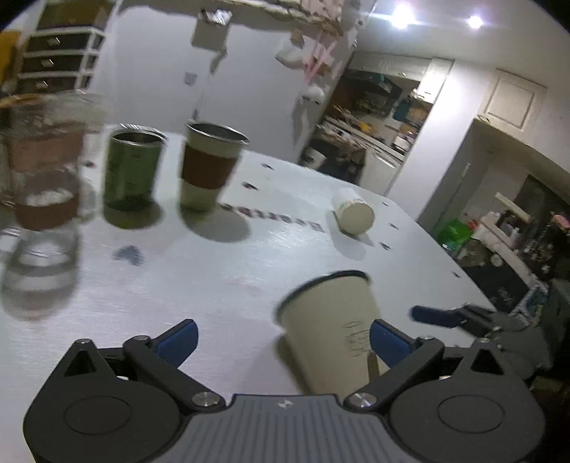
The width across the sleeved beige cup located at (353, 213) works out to 6.2 centimeters.
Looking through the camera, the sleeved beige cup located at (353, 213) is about 44.8 centimeters away.
